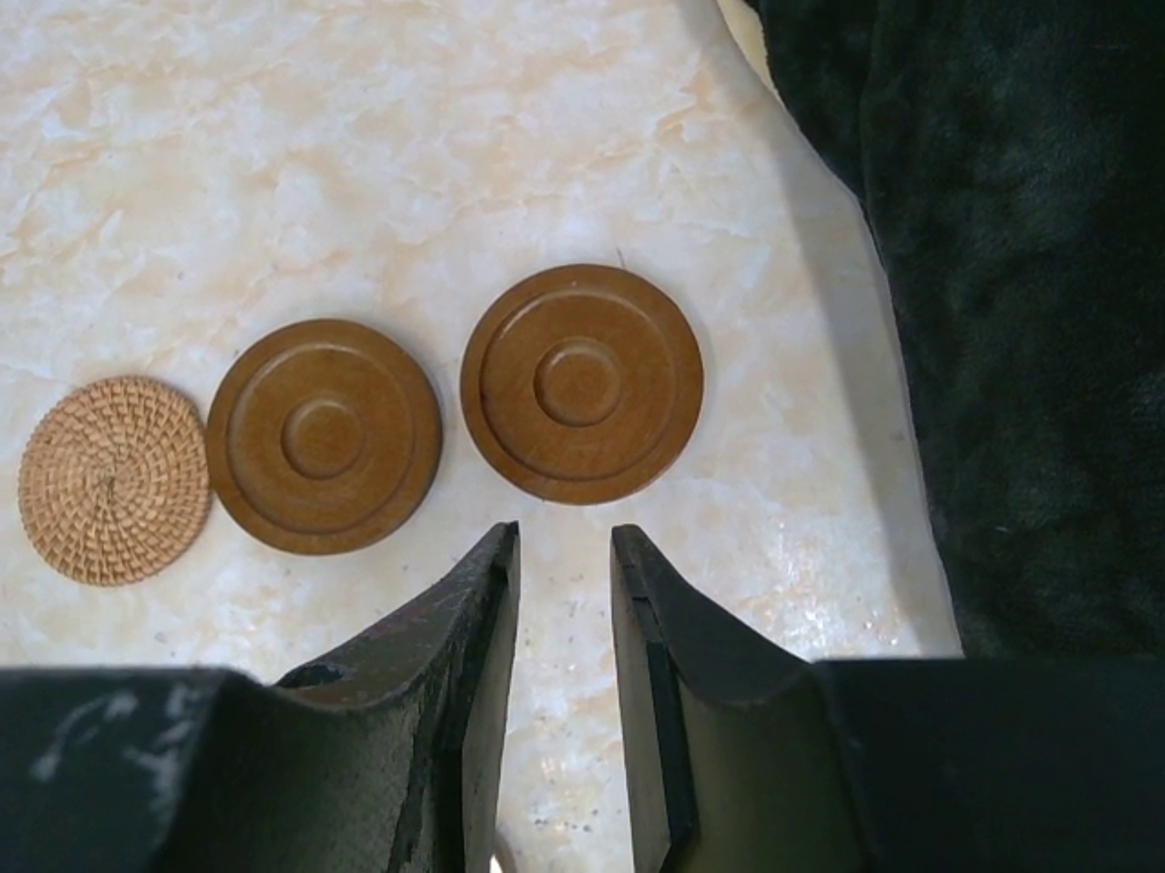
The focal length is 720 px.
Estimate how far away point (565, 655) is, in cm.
31.4
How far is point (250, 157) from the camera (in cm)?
35.6
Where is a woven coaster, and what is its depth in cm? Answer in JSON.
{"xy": [115, 486], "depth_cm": 33.4}
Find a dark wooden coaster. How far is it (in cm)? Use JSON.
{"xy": [585, 368], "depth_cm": 32.4}
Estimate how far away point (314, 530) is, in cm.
32.0
